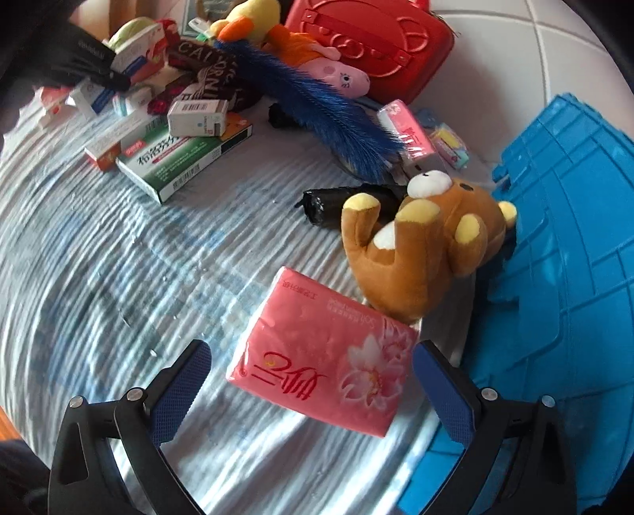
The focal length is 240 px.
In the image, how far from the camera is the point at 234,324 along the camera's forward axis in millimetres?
186

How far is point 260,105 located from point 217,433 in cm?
38.9

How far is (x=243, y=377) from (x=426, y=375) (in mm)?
99

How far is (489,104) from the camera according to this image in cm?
37.0

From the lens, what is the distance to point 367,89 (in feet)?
0.961

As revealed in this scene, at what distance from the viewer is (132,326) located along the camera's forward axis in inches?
6.17

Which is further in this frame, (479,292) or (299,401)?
(479,292)

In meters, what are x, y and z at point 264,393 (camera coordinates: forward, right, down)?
(0.130, -0.028, 0.072)

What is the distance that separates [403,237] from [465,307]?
0.190 m

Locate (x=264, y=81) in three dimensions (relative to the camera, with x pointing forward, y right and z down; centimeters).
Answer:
(22.0, -5.7, -22.3)

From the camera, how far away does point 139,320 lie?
160 millimetres

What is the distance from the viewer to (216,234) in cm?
20.7

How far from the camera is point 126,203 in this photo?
0.611ft

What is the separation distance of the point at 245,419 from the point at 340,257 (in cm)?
17.1

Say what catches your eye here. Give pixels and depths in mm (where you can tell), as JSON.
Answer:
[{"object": "blue plastic container", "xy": [563, 222]}, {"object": "pink tissue pack", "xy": [321, 353], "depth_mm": 145}, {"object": "brown bear plush", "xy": [420, 246], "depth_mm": 142}, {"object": "black roll", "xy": [329, 206], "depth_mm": 224}]

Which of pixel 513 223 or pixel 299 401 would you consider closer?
pixel 299 401

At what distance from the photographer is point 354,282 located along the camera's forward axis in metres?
0.234

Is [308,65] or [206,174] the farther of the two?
[308,65]
